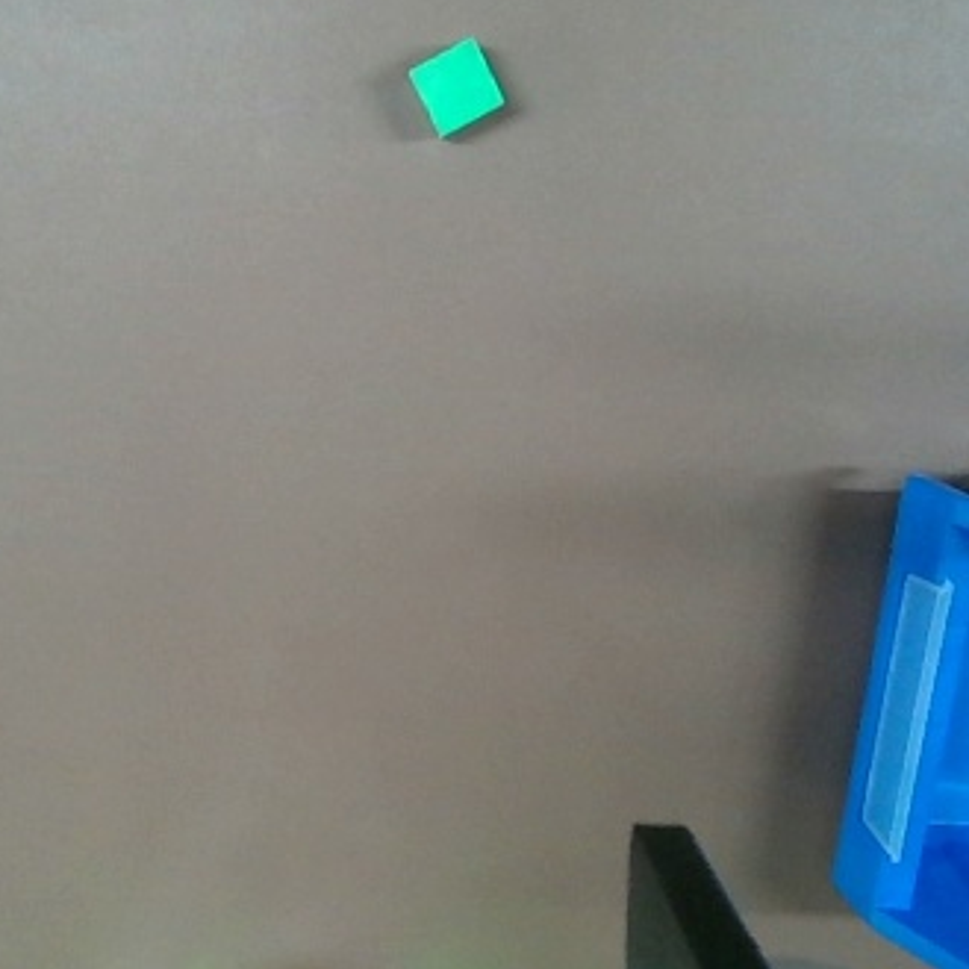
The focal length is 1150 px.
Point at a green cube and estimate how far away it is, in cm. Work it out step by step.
Pixel: (452, 89)
Edge pixels: (439, 52), (474, 123)
Size in pixels = √((474 - 439)² + (123 - 52)²) = 79 px
Physical size ≈ 3.7 cm
Depth = focal length × physical size / size in pixels = 1150 × 3.7 / 79 = 53.9 cm
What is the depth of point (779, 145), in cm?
55.4
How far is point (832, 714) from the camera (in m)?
0.631
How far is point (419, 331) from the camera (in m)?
0.589
